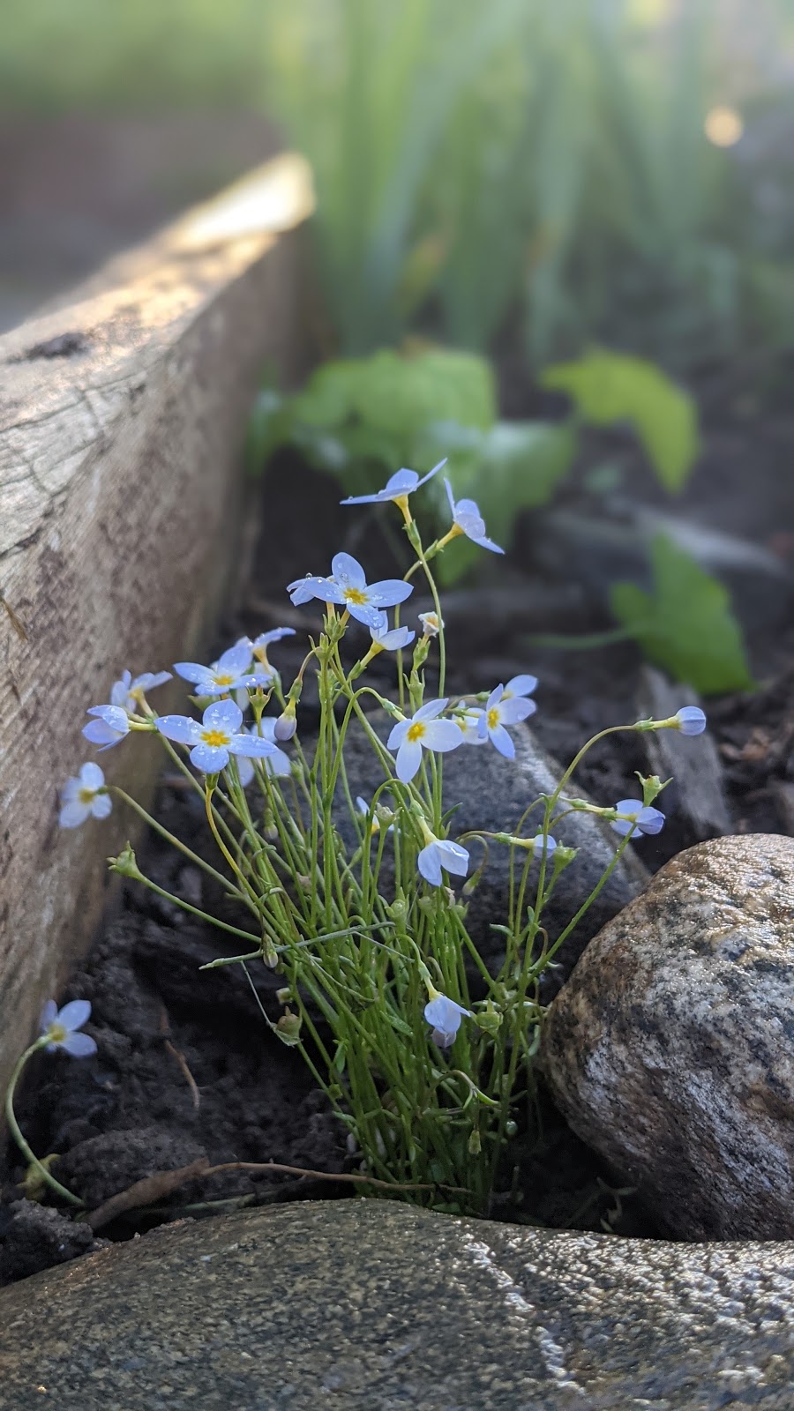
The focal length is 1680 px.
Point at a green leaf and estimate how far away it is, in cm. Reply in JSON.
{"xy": [685, 623], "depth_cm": 28.6}
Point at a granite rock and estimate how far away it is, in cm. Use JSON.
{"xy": [503, 810], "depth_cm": 21.7}
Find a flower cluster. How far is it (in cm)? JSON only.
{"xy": [368, 857], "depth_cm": 18.4}
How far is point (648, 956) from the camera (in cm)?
18.5
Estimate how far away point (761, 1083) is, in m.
0.173
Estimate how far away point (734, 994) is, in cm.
17.7
